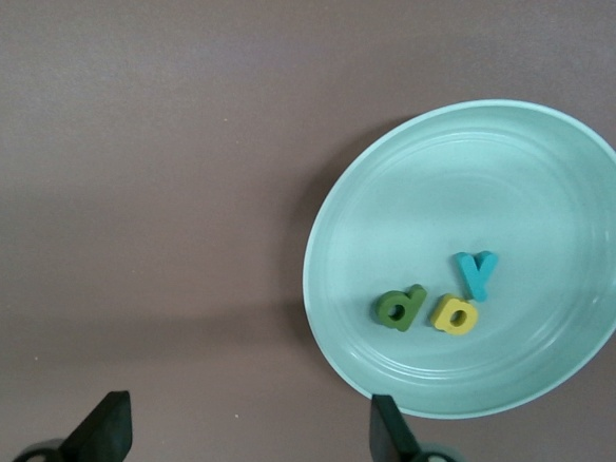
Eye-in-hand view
1. To line the hand up with the green plate near 532,169, how far left or right, and how far up or down?
A. left: 6 inches, then up: 4 inches B. right: 6 inches, then down: 4 inches C. right: 6 inches, then up: 4 inches D. left: 6 inches, then down: 4 inches
C
2. Still short of the green plate near 532,169 after the jaws advance 1.5 inches straight ahead?
A. No B. Yes
B
